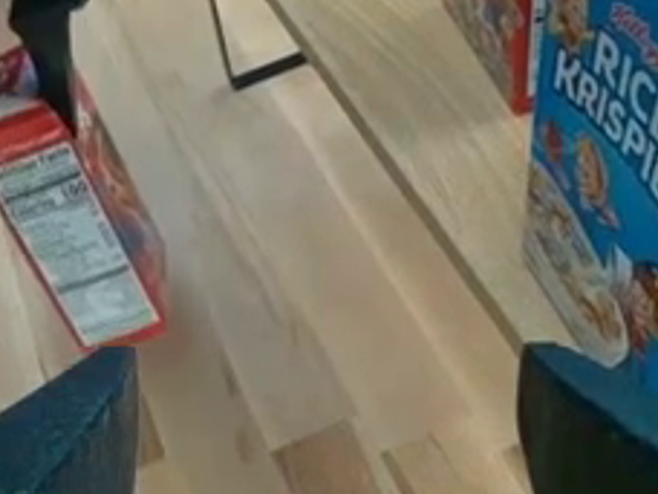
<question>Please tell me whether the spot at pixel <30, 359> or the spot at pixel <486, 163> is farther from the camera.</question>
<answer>The spot at pixel <30, 359></answer>
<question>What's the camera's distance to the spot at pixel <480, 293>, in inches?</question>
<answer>About 11.6 inches</answer>
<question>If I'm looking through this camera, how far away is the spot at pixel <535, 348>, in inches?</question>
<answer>About 4.2 inches</answer>
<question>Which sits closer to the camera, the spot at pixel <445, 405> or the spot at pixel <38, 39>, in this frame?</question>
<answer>The spot at pixel <38, 39></answer>
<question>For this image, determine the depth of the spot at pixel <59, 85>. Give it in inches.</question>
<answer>About 13.6 inches</answer>
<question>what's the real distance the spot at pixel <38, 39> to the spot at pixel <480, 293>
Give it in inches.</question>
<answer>About 6.9 inches</answer>
